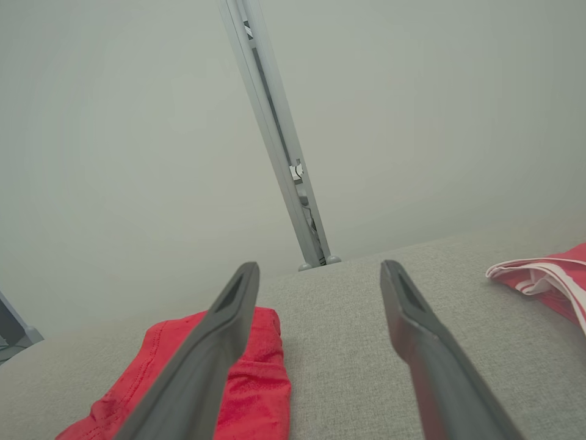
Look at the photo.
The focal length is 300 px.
Need the farther of the spot at pixel (385, 231) and the folded garment at (267, 373) from the camera. Reply in plain English.
Answer:
the spot at pixel (385, 231)
How far is it from the spot at pixel (220, 89) over to the folded garment at (267, 373), in m? Reply in plain English.
Answer:
It's about 0.558 m.
Tell me the distance from the viewpoint to the spot at pixel (335, 162). In m, please. Reply in plain English.
Answer:
It's about 0.651 m away.
how much deeper in the frame is the spot at pixel (575, 225) than the spot at pixel (237, 376)
In m, please. Reply in plain English.
Answer:
0.104 m more distance.
The spot at pixel (575, 225) is how far from the spot at pixel (335, 162), in m? Reply in plain English.
Answer:
Close to 0.428 m.
